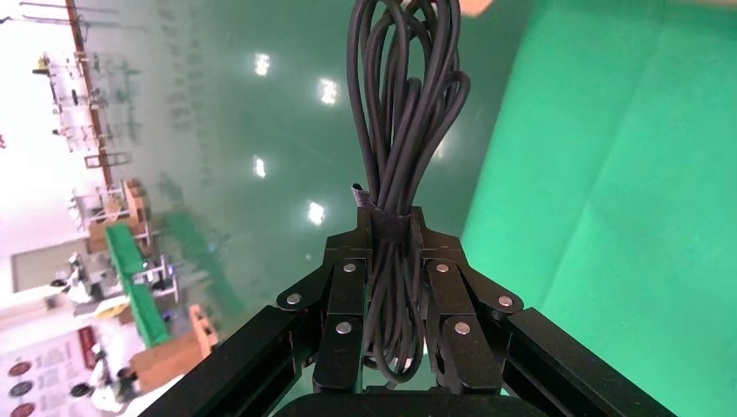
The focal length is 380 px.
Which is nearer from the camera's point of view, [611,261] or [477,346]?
[477,346]

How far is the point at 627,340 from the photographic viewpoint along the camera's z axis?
0.371 m

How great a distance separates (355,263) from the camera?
4.88 inches

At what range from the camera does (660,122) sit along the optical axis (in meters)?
0.307

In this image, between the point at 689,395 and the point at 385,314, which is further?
the point at 689,395

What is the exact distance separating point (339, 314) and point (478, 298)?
0.041 meters

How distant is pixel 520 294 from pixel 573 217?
120 mm

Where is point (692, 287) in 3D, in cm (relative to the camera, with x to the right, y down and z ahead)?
(27.5, 6.4, 32.0)

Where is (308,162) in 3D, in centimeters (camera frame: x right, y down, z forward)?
(-11.9, -9.7, 73.5)

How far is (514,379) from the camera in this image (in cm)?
10.2

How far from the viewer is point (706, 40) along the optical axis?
27.4 cm

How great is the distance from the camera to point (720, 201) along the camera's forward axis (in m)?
0.291

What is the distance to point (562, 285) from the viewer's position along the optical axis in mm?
406

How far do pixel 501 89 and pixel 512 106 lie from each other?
2.2 cm

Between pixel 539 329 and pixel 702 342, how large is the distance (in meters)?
0.345

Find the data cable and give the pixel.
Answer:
[399,105]

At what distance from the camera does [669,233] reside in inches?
12.64

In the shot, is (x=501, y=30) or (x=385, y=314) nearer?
(x=385, y=314)
